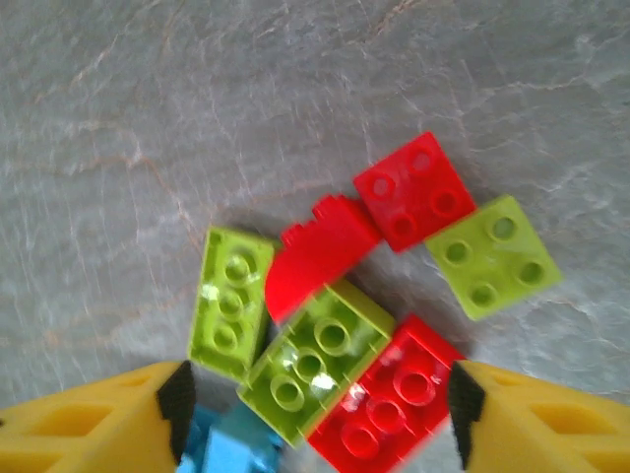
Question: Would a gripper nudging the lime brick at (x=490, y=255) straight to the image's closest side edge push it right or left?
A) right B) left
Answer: A)

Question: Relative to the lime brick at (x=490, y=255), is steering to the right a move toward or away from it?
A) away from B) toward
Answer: B)

